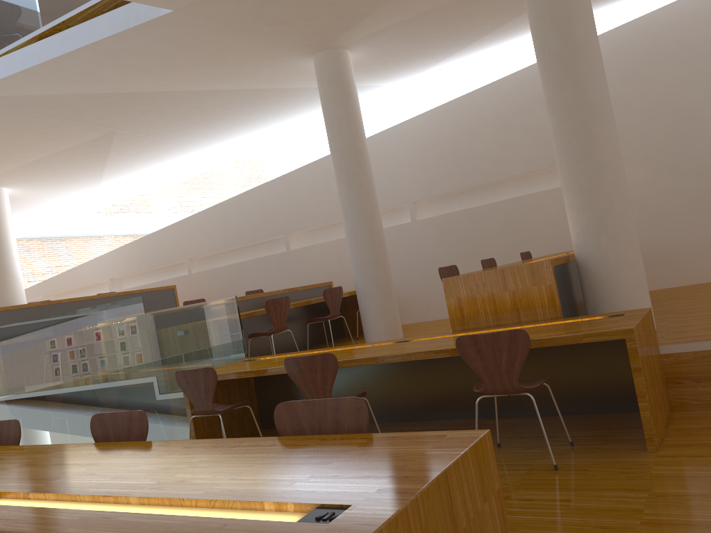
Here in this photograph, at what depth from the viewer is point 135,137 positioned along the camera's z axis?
8.88m

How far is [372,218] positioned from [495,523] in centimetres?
526

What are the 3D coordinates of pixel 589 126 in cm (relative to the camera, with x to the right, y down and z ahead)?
(158, -94, 415)

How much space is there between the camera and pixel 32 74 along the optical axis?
21.1ft

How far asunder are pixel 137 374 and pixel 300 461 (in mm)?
3085

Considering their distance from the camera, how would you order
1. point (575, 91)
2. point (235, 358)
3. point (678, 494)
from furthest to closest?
point (235, 358), point (575, 91), point (678, 494)

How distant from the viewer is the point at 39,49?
20.2ft

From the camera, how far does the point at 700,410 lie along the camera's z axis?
3.47 metres

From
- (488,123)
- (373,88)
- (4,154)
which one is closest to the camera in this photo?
(488,123)

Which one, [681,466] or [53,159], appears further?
[53,159]

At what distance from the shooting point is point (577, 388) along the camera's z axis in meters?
3.84

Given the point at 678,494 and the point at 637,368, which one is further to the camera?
the point at 637,368

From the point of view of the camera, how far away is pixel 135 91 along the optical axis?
7370 mm

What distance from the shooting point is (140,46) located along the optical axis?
6.04 m

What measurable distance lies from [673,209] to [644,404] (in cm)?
455

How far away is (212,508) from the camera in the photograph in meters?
1.50

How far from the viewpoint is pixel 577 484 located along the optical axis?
274cm

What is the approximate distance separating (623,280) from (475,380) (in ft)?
3.93

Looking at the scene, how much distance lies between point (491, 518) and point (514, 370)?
5.12 feet

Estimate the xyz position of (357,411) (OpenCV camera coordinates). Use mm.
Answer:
(6, 470, 1998)

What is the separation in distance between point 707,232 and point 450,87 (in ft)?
11.7

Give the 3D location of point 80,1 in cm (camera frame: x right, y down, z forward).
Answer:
(-487, -471, 1091)

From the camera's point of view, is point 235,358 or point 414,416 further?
point 235,358
